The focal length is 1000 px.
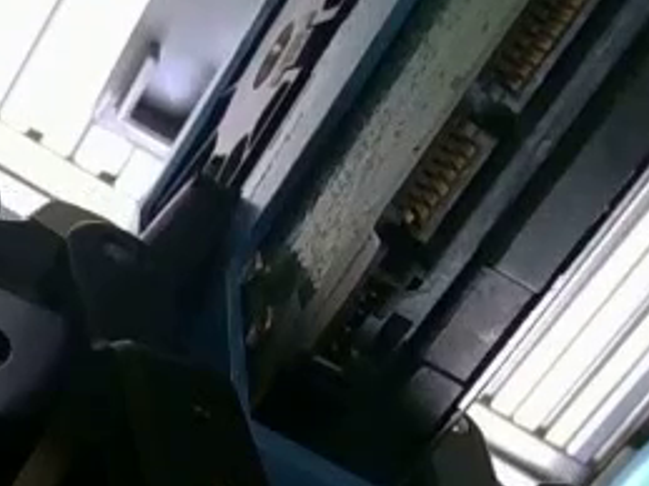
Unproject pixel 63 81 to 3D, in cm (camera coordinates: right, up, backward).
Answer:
(-12.3, 7.6, -46.4)

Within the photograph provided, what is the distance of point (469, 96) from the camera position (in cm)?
11.7

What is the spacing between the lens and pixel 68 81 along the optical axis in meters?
0.464

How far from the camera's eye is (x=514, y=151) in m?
0.117

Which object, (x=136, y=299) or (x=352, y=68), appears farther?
(x=352, y=68)

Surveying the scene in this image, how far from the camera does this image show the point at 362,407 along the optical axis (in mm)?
123

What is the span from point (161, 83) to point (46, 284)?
35.3 centimetres

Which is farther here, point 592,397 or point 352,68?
point 592,397

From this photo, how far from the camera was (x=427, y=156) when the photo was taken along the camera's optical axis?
11.8cm

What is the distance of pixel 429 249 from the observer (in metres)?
0.120

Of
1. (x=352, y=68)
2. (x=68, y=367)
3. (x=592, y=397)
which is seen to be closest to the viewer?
(x=68, y=367)

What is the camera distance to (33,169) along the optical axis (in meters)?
0.475

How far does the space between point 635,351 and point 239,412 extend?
0.487m

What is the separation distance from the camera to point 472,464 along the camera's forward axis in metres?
0.126

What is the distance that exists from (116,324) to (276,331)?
0.025 m

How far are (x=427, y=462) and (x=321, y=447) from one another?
0.013 m

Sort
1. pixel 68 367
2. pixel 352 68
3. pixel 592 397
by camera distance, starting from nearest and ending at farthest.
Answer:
pixel 68 367 → pixel 352 68 → pixel 592 397

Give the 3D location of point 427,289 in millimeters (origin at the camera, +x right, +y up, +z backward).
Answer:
(12, -6, -120)

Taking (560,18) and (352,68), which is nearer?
(560,18)

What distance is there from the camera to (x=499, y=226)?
0.389 ft

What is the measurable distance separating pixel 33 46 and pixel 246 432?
399 mm

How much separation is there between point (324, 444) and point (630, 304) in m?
0.447

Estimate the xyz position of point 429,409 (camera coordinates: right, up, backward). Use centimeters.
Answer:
(1.3, -2.0, -12.2)
